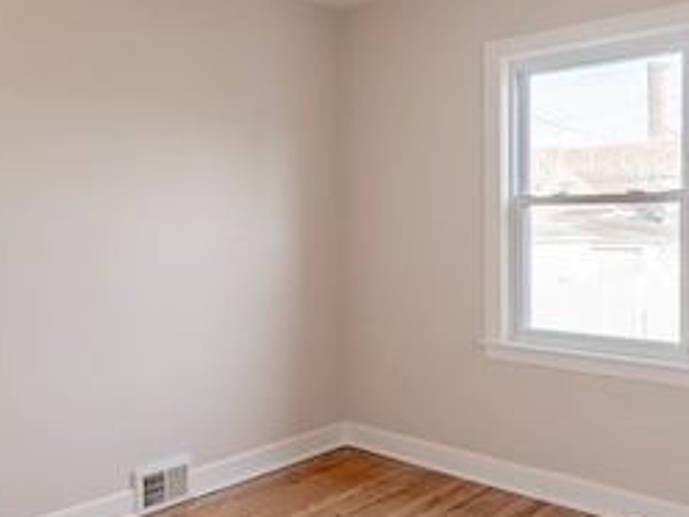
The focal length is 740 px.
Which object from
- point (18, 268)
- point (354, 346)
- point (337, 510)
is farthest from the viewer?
point (354, 346)

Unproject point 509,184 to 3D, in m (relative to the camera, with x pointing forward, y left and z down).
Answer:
(3.85, -0.81, -0.38)

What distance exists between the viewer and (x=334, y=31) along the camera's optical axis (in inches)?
174

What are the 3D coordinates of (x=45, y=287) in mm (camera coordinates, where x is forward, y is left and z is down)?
(3002, 1264, 121)

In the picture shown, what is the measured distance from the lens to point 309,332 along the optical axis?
434 centimetres

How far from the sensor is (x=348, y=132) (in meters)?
4.45

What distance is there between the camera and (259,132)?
397cm

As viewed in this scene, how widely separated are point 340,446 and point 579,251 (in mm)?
1806

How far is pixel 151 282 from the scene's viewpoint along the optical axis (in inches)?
136

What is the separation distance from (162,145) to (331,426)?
6.55 ft

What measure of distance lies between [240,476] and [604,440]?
178cm

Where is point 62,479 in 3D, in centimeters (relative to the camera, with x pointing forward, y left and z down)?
(309, 122, 94)

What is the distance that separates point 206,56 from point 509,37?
150cm

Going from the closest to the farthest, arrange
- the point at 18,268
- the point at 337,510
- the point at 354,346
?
the point at 18,268
the point at 337,510
the point at 354,346

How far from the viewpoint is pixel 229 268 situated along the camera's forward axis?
3841 mm

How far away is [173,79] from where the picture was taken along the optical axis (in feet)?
11.5

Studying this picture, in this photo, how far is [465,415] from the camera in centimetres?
401

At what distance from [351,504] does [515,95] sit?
2.17 m

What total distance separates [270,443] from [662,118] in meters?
2.52

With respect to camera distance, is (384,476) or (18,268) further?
(384,476)

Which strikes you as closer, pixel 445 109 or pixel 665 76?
pixel 665 76

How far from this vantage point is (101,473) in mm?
3240
